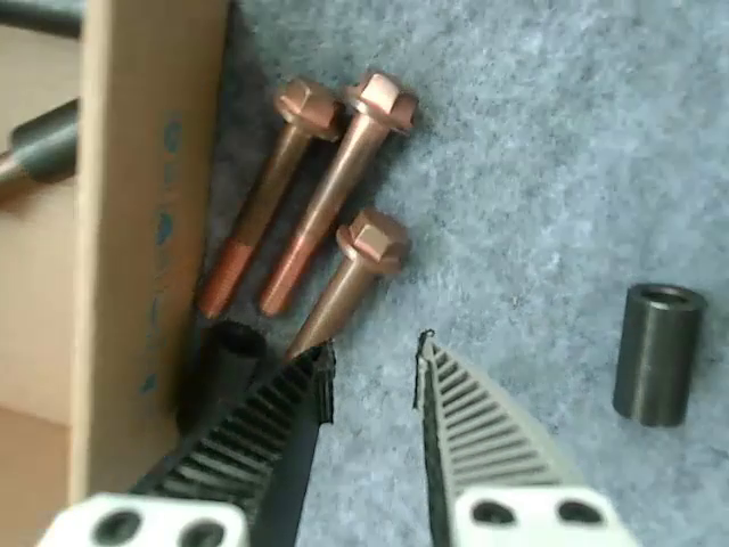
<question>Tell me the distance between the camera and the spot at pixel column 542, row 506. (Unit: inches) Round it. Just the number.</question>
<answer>3</answer>
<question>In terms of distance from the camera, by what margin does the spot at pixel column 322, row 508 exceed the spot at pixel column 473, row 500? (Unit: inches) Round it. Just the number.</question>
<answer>4</answer>
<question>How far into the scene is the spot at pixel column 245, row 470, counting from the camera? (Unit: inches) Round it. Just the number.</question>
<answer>3</answer>
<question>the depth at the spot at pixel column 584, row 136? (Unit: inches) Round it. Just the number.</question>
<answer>5</answer>
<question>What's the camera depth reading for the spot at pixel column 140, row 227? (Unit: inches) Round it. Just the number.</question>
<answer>5</answer>
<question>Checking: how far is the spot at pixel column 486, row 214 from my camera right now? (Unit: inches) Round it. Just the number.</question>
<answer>6</answer>
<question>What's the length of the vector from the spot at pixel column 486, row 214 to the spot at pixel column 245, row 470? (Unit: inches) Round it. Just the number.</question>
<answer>4</answer>
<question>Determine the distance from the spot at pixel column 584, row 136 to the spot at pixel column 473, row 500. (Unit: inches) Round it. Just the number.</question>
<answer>4</answer>
